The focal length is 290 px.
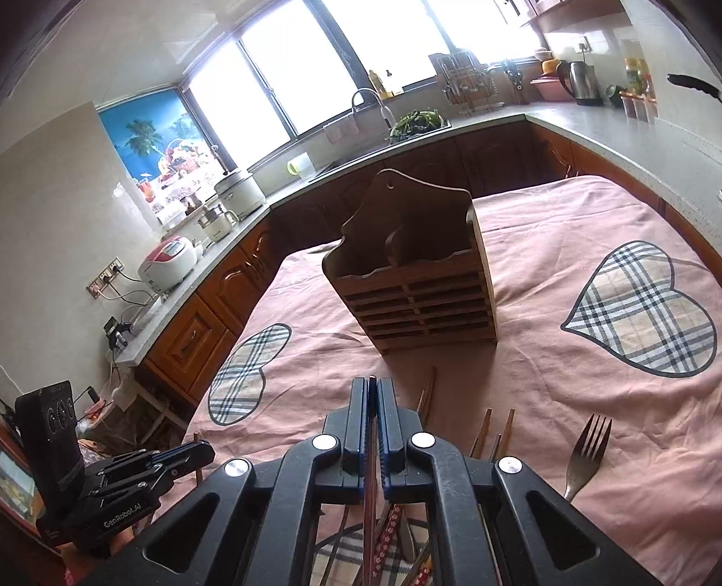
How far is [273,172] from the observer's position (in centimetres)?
201.8

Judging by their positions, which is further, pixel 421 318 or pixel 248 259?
pixel 248 259

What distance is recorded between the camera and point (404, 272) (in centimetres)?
24.9

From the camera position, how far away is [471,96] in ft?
3.950

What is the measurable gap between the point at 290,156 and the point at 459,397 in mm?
2085

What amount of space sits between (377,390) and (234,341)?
1.254 meters

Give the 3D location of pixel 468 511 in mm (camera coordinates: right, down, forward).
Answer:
(24, 49, 46)

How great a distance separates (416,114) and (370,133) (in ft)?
1.348

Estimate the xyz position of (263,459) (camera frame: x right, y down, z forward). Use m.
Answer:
(-0.117, 0.192, 0.278)

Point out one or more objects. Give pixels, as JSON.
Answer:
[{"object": "thin metal chopstick", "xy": [370, 494]}]

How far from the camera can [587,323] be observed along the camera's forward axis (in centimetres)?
22.5

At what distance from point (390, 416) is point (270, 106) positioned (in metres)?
2.424

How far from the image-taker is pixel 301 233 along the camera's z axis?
1629mm

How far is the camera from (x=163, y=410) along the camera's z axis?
91.4 cm

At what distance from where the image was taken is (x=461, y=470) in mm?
61

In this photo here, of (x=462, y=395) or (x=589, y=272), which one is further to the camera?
(x=589, y=272)

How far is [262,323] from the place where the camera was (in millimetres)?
536

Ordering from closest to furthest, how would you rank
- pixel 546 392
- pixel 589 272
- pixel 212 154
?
pixel 546 392 < pixel 589 272 < pixel 212 154
